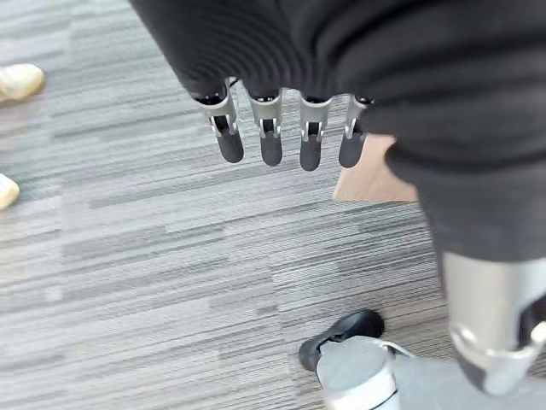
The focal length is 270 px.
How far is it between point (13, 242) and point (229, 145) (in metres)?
0.688

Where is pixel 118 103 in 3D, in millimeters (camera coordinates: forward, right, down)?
(656, -394, -285)

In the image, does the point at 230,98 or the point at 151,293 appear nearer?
the point at 230,98

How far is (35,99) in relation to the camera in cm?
66.3

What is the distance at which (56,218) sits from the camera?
1.914 ft

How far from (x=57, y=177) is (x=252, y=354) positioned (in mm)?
581

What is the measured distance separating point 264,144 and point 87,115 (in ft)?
2.256

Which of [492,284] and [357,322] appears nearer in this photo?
[492,284]

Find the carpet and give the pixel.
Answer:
(154, 256)

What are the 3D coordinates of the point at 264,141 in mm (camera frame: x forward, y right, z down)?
(172, -10, -51)

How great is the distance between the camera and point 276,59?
7.1cm

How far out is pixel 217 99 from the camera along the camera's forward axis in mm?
109

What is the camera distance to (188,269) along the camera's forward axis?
0.550 meters

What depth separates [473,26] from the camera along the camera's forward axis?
0.040 metres

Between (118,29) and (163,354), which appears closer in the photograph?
(163,354)

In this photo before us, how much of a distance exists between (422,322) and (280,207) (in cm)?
35.4

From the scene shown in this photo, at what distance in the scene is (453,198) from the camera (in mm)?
62

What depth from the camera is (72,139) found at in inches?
24.89
